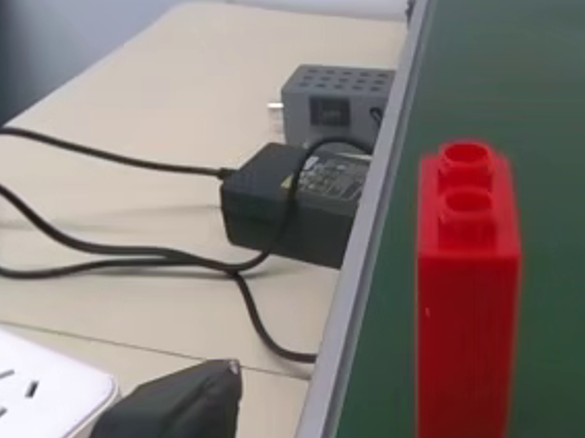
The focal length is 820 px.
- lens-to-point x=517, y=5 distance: 445 mm
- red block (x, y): x=466, y=339
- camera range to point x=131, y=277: 373 mm
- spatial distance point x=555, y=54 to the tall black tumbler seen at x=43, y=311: no tall black tumbler in this image
